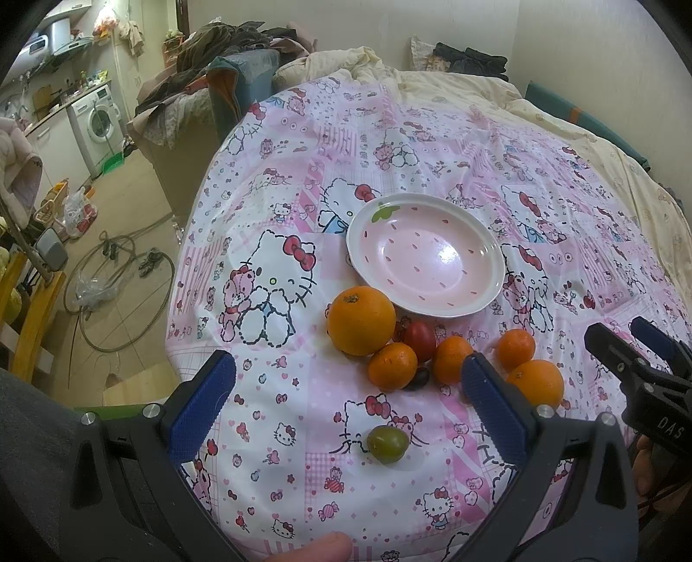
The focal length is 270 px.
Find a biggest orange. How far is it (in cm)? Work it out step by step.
Location: (361, 319)
Edges: (351, 354), (371, 287)
Size in pixels = √((371 − 351)² + (354 − 287)²) = 70 px
True size ≈ 6.0 cm
Depth = focal length × true size / size in pixels = 270 × 6.0 / 70 = 23.1 cm
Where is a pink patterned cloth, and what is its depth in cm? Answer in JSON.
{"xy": [284, 471], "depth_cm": 15.8}
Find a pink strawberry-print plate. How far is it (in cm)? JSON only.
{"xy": [419, 248], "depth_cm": 33.4}
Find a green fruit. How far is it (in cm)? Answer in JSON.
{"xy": [388, 443], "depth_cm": 16.7}
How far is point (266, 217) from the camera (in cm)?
31.4
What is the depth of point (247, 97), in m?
0.41
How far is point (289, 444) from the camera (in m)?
0.17
